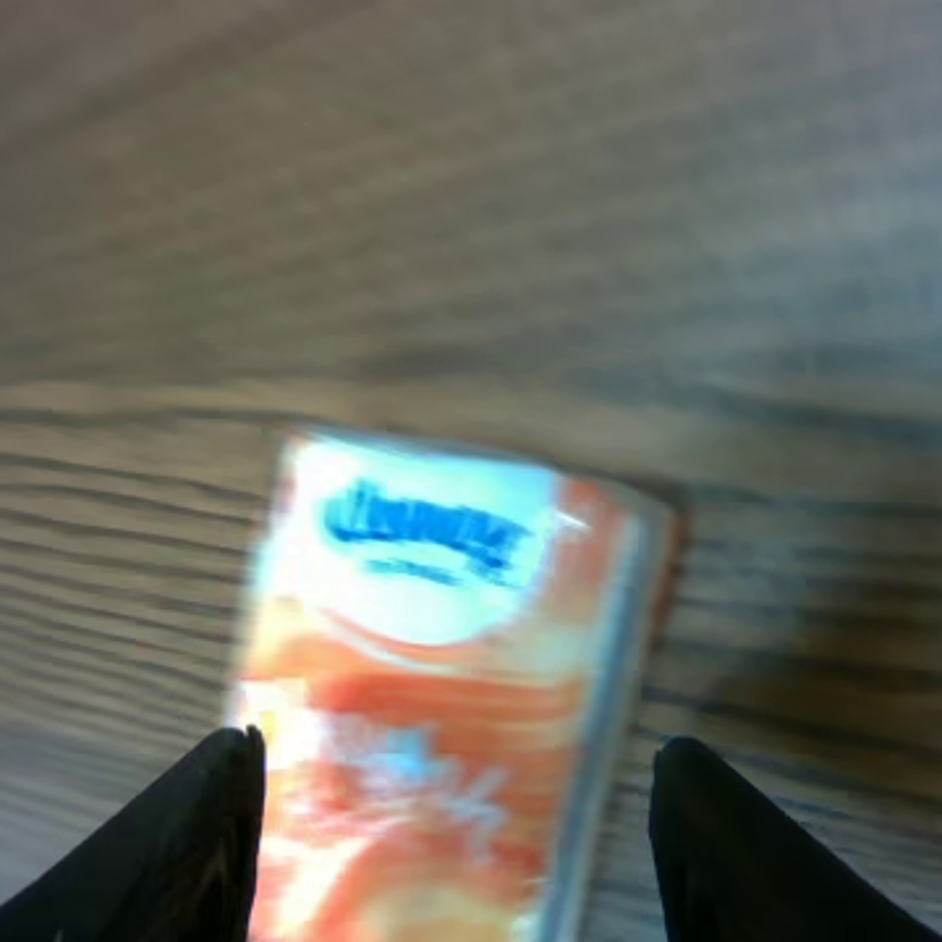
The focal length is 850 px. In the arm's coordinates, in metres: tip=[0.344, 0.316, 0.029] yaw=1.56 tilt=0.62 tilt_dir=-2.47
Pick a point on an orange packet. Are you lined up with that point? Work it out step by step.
Orange packet: at (456, 574)
Going straight down, the gripper lands at: (553, 714)
Gap right in the image ≈ -0.015 m
Gap up in the image ≈ 0.020 m
Image right, in the arm's axes = (cos(yaw), sin(yaw)) = (cos(1.56), sin(1.56)) = (0.011, 1.000)
Image up, in the arm's axes = (-sin(yaw), cos(yaw)) = (-1.000, 0.011)
Move = gap right × image right + gap up × image up = -0.015 × (0.011, 1.000) + 0.020 × (-1.000, 0.011) = (-0.020, -0.015) m
Goal = tip + move = (0.344, 0.316) + (-0.020, -0.015) = (0.324, 0.301) m
Distance to move = √((-0.020)² + (-0.015)²) = 0.025 m
Lined up (within 0.02 m)? 0.025 ≥ 0.02, so no
